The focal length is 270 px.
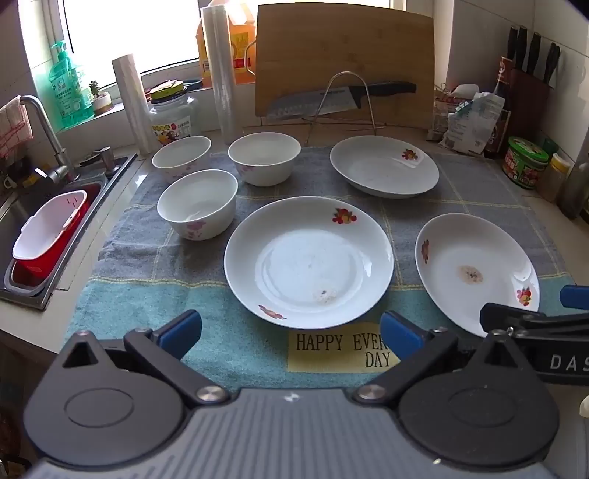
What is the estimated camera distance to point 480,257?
300 millimetres

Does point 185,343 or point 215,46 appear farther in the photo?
point 215,46

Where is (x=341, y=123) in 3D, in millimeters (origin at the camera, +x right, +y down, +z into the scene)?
(99, -259, 536)

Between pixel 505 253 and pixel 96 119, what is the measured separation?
908 mm

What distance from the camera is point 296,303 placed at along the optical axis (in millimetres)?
276

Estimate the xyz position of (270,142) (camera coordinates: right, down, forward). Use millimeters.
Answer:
(-39, -171, 431)

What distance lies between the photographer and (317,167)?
445 millimetres

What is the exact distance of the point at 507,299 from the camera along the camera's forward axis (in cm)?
25.5

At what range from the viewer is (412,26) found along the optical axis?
365 mm

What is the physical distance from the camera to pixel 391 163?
17.63 inches

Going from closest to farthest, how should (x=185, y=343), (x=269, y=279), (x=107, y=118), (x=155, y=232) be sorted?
(x=185, y=343) < (x=269, y=279) < (x=155, y=232) < (x=107, y=118)

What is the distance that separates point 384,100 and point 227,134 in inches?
12.48

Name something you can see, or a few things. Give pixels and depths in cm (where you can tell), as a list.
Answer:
- sink [22,220]
- cutting board [346,48]: 41.0 cm
- towel [147,294]: 29.5 cm
- wire rack [370,109]

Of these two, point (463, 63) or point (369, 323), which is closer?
point (369, 323)

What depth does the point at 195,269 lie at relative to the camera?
315mm

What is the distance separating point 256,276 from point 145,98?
486mm

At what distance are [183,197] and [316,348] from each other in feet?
0.86

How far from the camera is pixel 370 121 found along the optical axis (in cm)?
46.8
